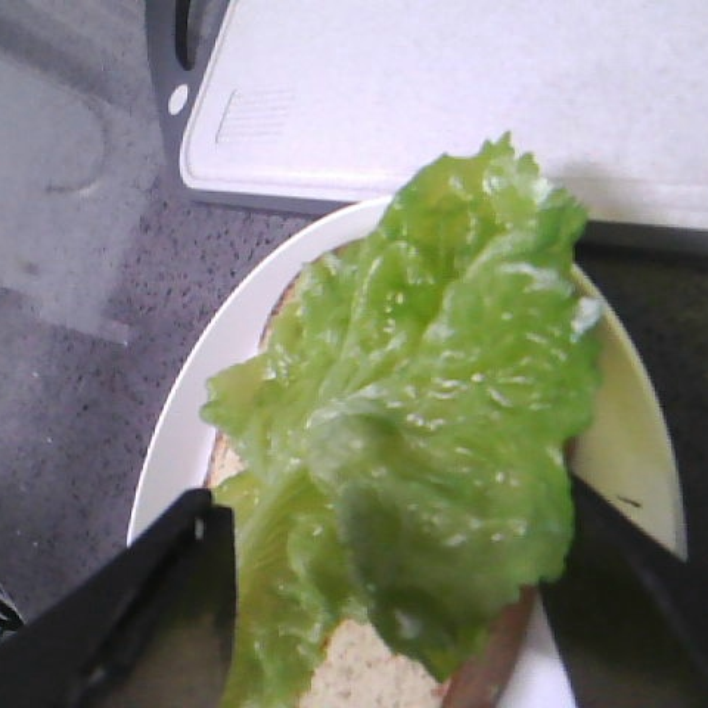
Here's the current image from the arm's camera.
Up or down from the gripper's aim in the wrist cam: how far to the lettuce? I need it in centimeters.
1.7 cm up
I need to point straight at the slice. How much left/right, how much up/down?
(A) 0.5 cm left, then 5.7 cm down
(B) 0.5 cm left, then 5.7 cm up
(A)
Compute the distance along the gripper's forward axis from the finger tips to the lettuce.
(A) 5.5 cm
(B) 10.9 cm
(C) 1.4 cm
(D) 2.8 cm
(C)
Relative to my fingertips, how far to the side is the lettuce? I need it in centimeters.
0.8 cm right
